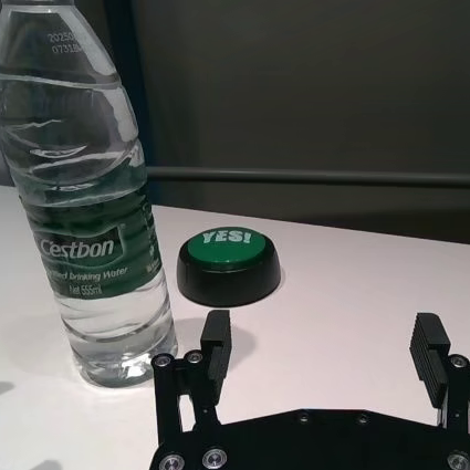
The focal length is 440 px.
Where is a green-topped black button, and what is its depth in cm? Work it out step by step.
Position in the image: (228, 264)
Edges: (178, 267), (279, 267)
Apparent span = 279 - 178 = 101 px
Actual span ≈ 8.2 cm
Distance from the camera = focal length × actual span / apparent span = 440 × 8.2 / 101 = 35.7 cm
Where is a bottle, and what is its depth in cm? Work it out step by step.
Position in the image: (68, 129)
Edges: (24, 207), (143, 167)
Apparent span = √((143 - 24)² + (207 - 167)²) = 126 px
Actual span ≈ 5.9 cm
Distance from the camera = focal length × actual span / apparent span = 440 × 5.9 / 126 = 20.6 cm
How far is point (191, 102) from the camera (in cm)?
87.7
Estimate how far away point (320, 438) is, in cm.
10.6
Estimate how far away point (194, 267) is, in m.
0.342
